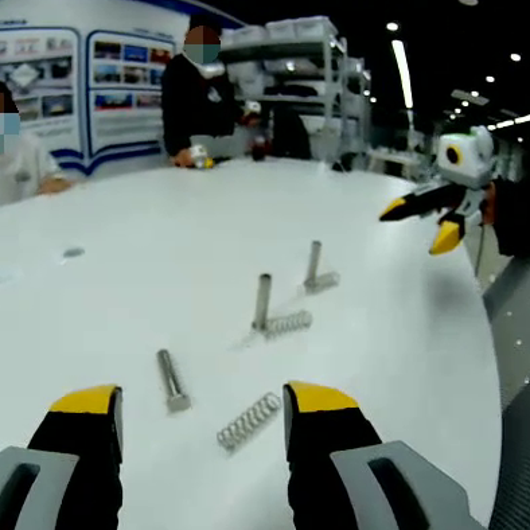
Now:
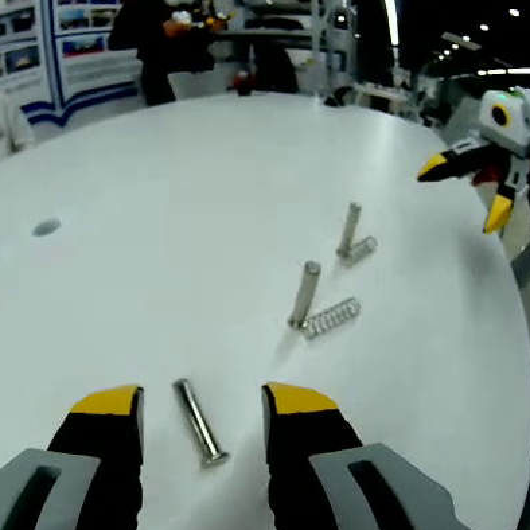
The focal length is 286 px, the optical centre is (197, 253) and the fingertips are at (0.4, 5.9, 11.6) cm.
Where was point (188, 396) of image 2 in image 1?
[165, 360]
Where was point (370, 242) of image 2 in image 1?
[335, 276]
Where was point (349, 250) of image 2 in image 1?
[314, 280]
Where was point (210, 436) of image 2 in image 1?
[175, 384]
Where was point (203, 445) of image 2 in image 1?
[169, 390]
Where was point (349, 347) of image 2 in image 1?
[300, 345]
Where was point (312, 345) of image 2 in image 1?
[268, 341]
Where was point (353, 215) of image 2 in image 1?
[315, 250]
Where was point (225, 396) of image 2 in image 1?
[190, 366]
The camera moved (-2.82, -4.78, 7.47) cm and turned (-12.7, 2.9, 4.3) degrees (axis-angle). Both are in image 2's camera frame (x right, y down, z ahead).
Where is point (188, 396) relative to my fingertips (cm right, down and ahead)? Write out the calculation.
In image 1: (165, 360)
Lens distortion: large, but it has little effect on this depth
With the camera's turn undone = (165, 360) rotated by (12.7, -2.9, -4.3) degrees = (158, 295)
Shift in y = 295 - 396 = -101 px
Pixels from centre = 295 - 253 = 42 px
Depth = (focal length * move down - pixels from centre * move ahead) / shift = (286 * (-4.78) - 42 * 7.47) / (-101) = (-1367.08 - 313.74) / (-101) = -1680.82 / (-101) = 16.6 cm
Right of the camera ~ -0.6 cm
Down from the camera ~ 9.1 cm
From the fingertips = (right, down, depth) - fingertips = (-0.6, 9.1, 16.6) - (0.4, 5.9, 11.6) = (-1.0, 3.2, 5.0) cm
Is that point where the fingertips would close? no
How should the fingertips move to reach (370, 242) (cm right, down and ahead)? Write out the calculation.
In image 1: (335, 276)
Lens distortion: too large to triangulate
Depth ~ 26.8 cm
Right of the camera ~ 18.8 cm
Down from the camera ~ -1.2 cm
From the fingertips = (right, down, depth) - fingertips = (18.8, -1.2, 26.8) - (0.4, 5.9, 11.6) = (18.4, -7.1, 15.2) cm
Is that point where the fingertips would close? no
